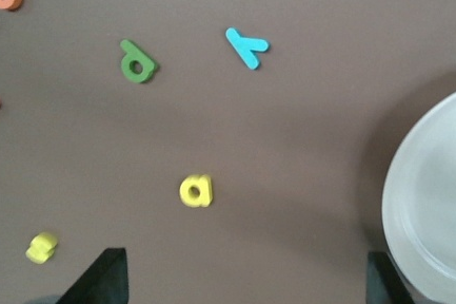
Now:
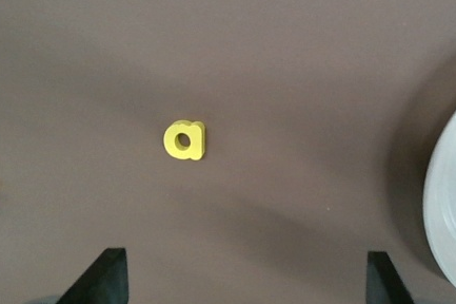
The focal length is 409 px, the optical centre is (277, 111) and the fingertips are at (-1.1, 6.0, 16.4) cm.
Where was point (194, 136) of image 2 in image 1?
[203, 186]
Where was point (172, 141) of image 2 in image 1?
[186, 194]
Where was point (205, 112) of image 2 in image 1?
[210, 167]
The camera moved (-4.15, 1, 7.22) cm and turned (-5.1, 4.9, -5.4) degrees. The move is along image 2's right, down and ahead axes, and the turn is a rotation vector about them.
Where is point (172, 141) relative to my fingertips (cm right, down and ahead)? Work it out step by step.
In image 1: (186, 194)
Lens distortion: small
Without the rotation = (186, 194) rotated by (5.1, -4.9, 5.4) degrees = (144, 148)
Disparity in x = 144 - 172 = -28 px
Pixels from centre = 144 - 277 = -133 px
Depth = (focal length * move right - pixels from centre * move ahead) / disparity = (409 * (-4.15) - (-133) * 7.22) / (-28) = (-1697.35 - (-960.26)) / (-28) = -737.09 / (-28) = 26.3 cm
Right of the camera = (x - centre x) * depth / focal length = (172 - 277) * 26.3 / 409 = -6.8 cm
Down from the camera = (y - centre y) * depth / focal length = (141 - 111) * 26.3 / 409 = 1.9 cm
Offset = (right, down, depth) - fingertips = (-6.8, 1.9, 26.3) - (-1.1, 6.0, 16.4) = (-5.7, -4.1, 9.9) cm
Between the fingers? no
